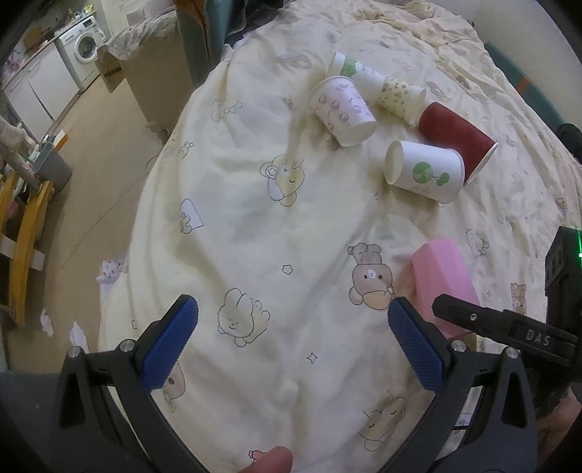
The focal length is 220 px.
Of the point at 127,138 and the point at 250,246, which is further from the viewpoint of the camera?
the point at 127,138

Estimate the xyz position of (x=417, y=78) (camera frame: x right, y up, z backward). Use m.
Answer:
(0.280, 0.348, -0.354)

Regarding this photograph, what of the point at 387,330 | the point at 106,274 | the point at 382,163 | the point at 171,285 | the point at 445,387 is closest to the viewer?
the point at 445,387

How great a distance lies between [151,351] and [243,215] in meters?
0.149

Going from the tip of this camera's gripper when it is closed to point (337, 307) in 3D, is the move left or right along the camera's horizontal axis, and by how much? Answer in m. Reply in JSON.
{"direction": "right", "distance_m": 0.040}

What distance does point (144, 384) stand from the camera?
50 millimetres

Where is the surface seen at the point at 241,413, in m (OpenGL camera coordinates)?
(-0.038, -0.134, -0.124)

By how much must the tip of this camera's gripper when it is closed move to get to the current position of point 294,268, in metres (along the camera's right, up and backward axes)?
(0.002, 0.003, -0.069)

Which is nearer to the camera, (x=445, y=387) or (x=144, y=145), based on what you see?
(x=445, y=387)

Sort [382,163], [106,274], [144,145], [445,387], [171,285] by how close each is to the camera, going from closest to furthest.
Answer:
[445,387] < [171,285] < [382,163] < [106,274] < [144,145]

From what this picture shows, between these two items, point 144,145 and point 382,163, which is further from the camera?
point 144,145

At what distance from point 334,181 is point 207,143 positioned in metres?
0.141

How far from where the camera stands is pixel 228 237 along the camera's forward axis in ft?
0.601

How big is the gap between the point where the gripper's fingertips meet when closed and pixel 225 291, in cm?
5.7

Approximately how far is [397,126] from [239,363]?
360 millimetres

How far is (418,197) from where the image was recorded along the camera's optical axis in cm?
24.3

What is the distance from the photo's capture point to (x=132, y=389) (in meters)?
0.041

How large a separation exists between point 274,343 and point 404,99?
0.346 m

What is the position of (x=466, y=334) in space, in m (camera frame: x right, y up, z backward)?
(0.138, -0.080, -0.124)

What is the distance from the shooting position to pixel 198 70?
13.76 inches

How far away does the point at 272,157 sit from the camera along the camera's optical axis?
226 millimetres

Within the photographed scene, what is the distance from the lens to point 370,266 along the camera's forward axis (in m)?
0.210

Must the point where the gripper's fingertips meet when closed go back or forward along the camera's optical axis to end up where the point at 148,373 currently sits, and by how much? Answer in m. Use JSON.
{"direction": "back", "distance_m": 0.076}

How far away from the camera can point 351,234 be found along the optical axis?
0.219m

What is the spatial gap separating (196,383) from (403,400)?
0.181m

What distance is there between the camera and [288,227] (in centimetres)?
21.5

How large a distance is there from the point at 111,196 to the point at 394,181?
1065mm
